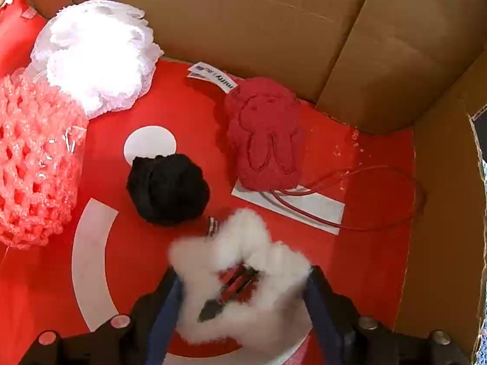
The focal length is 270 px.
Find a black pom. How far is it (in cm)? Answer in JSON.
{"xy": [167, 188], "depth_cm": 11.2}
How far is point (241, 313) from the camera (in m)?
0.11
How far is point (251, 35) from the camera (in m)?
0.14
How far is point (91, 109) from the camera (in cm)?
12.7
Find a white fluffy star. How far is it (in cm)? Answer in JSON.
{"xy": [238, 250], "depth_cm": 11.6}
